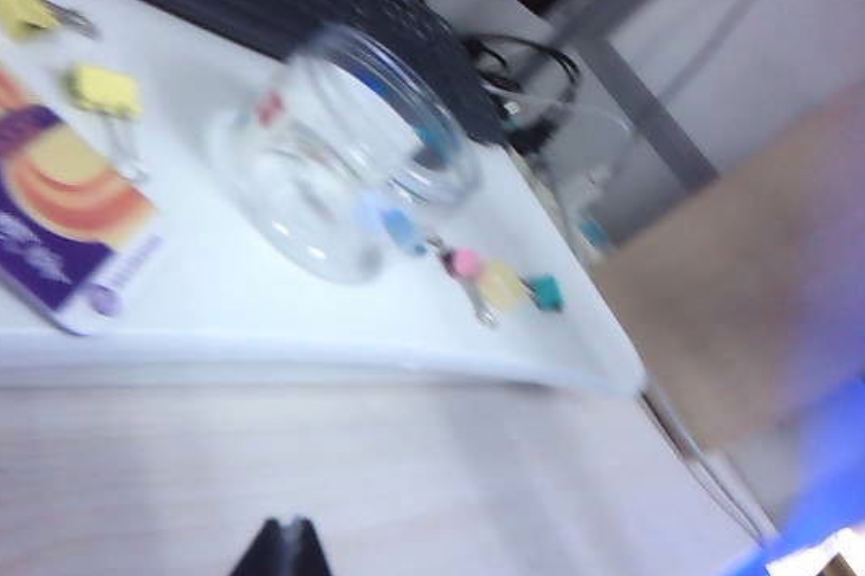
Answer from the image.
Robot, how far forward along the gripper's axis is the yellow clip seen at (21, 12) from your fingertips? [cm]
approximately 20.7 cm
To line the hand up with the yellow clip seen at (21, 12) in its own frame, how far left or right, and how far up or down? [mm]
left 116 mm, then up 25 mm
